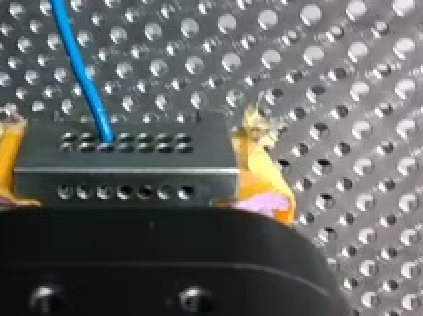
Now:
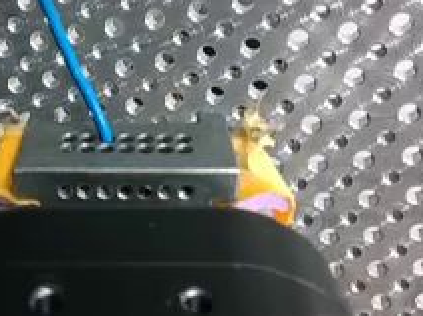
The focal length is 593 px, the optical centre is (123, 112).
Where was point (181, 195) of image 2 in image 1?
moved
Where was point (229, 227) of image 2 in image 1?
on the gripper
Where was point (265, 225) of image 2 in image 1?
on the gripper
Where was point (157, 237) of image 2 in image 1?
on the gripper
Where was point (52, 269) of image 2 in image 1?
on the gripper
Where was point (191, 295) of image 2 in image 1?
on the gripper
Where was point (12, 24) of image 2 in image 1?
hidden
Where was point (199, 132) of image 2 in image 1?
on the gripper
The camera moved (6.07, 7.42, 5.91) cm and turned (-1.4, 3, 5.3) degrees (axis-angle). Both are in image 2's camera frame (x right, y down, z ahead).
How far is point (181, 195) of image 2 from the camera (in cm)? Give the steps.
Same point in image 1: it moved, so can't triangulate
Depth by eye: about 11.4 cm
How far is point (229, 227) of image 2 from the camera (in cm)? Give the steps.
Same point in image 1: it moves with the camera, so can't triangulate
Depth by eye: about 8.3 cm
